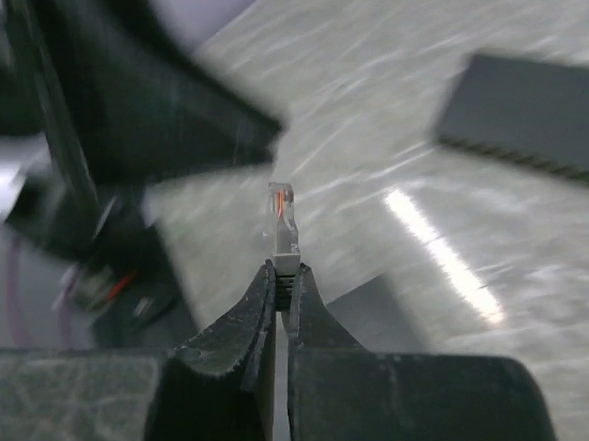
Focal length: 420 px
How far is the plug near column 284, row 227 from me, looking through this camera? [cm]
14.3
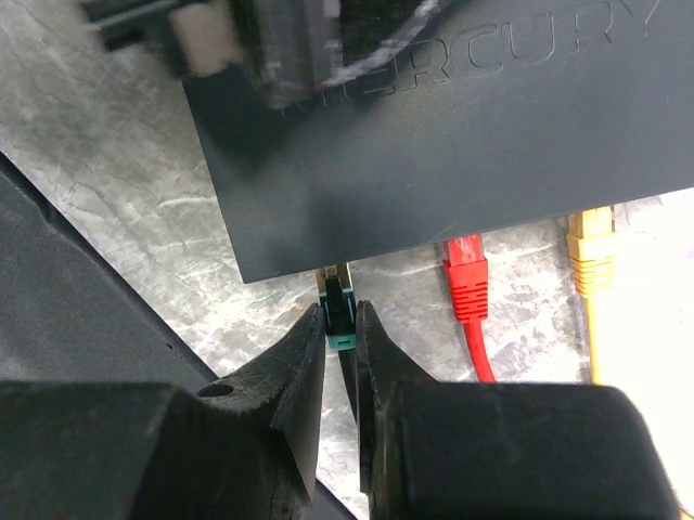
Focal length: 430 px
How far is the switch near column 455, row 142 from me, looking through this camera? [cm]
11.9
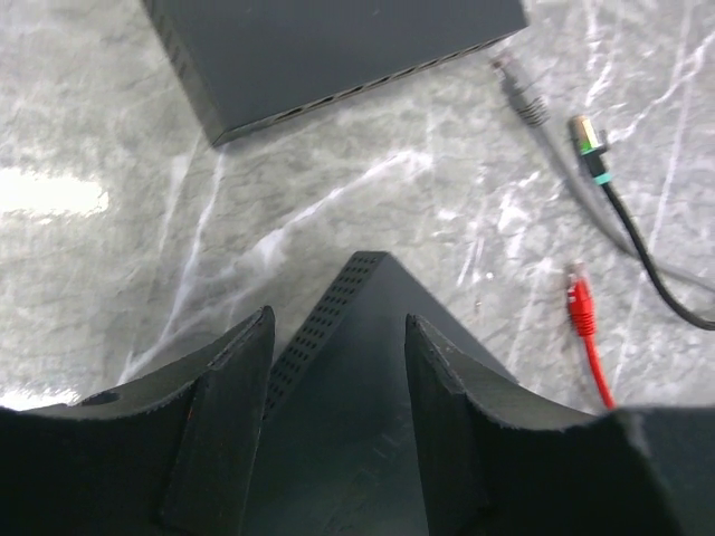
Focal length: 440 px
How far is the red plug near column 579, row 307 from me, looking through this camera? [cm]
25.7
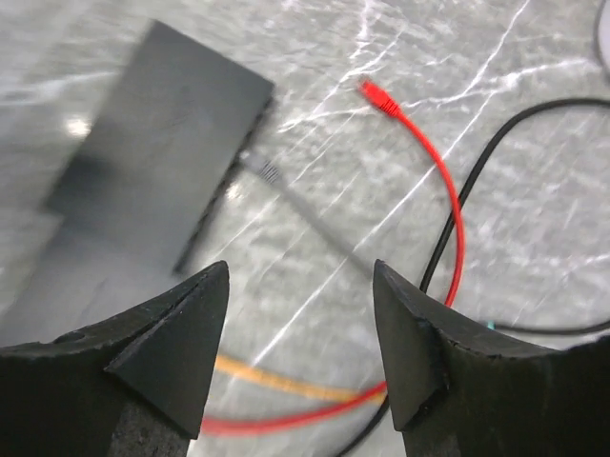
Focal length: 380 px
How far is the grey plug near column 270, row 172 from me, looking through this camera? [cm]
29.8
